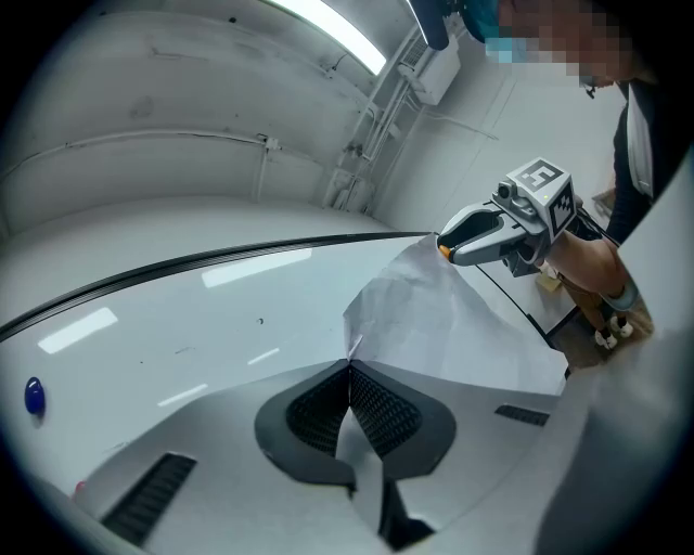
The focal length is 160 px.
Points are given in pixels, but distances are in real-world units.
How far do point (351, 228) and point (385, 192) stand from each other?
1148 mm

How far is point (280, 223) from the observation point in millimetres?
1104

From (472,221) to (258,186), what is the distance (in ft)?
4.72

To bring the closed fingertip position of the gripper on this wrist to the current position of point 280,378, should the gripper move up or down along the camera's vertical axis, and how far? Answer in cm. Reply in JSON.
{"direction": "down", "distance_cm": 2.2}

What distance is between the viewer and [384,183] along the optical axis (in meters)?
2.21

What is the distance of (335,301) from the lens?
0.16 metres

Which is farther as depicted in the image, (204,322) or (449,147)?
(449,147)

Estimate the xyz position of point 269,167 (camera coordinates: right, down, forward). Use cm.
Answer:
(-67.1, -94.7, 118.5)

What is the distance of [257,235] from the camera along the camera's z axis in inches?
34.61

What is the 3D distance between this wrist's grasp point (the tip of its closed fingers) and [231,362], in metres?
0.09

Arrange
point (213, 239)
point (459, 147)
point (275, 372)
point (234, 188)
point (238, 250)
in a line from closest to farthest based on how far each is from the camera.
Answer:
point (275, 372) → point (238, 250) → point (213, 239) → point (234, 188) → point (459, 147)

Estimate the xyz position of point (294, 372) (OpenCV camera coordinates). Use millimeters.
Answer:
(-38, 70, 106)

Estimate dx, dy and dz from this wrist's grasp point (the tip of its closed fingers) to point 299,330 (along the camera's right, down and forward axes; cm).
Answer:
(-4.6, -1.0, 1.6)

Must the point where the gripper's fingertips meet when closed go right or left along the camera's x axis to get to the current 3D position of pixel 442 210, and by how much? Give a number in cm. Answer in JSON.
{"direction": "right", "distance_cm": 122.1}

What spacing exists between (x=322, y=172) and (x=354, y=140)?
1.566 ft

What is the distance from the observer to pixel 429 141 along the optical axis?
1.70 metres

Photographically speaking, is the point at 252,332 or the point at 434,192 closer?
the point at 252,332

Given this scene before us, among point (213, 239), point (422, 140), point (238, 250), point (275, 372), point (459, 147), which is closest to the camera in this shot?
point (275, 372)

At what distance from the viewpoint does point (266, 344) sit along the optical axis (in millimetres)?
106

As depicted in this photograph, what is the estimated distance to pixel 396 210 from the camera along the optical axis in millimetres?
2270

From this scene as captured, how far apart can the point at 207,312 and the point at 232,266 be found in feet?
0.19

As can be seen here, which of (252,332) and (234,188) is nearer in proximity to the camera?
(252,332)

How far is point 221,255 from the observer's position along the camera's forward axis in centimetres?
14.8

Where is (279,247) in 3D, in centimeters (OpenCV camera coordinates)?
(-8.4, -3.6, 19.2)

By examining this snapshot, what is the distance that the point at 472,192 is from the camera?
5.139 ft

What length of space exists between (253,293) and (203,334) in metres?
0.05

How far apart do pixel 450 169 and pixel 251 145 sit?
7.199 ft
